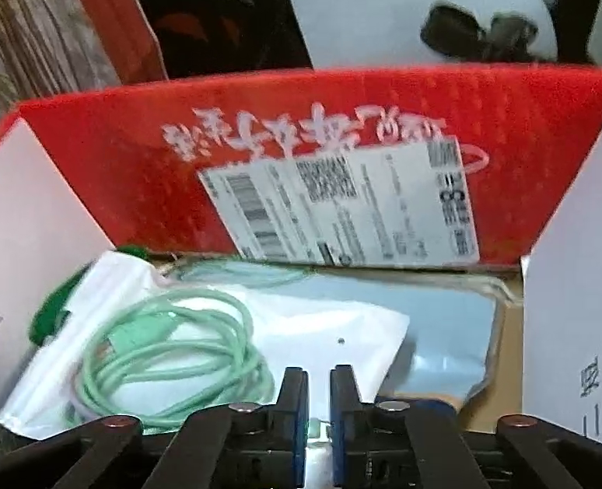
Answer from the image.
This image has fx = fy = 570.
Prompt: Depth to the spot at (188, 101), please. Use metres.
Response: Approximately 0.263 metres.

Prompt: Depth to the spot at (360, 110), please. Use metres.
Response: Approximately 0.244 metres.

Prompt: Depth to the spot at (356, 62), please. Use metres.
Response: Approximately 0.711 metres.

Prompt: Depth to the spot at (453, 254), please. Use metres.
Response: Approximately 0.289 metres.

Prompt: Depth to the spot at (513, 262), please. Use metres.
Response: Approximately 0.283 metres.

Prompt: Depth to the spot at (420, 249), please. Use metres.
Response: Approximately 0.292 metres.

